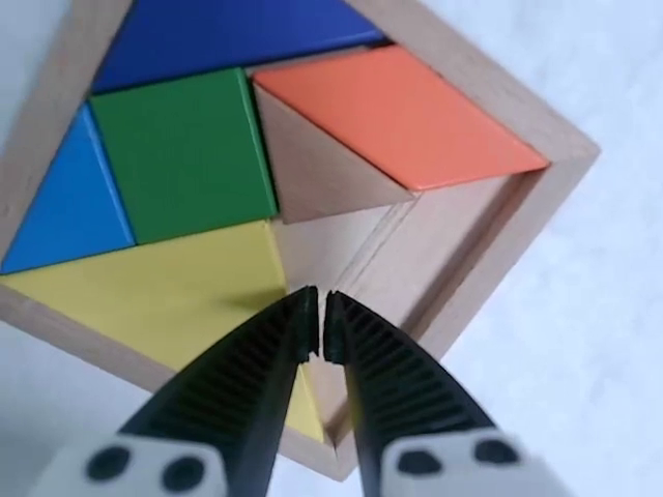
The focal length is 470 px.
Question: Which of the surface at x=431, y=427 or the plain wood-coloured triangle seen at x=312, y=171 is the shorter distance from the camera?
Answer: the surface at x=431, y=427

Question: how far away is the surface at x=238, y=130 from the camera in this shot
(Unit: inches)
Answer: 4.4 in

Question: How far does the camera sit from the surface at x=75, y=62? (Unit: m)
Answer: 0.109 m

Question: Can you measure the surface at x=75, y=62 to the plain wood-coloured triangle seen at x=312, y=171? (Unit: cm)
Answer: 6.0 cm

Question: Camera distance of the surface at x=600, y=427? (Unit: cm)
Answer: 15.6 cm

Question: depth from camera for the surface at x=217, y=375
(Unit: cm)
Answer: 9.4 cm

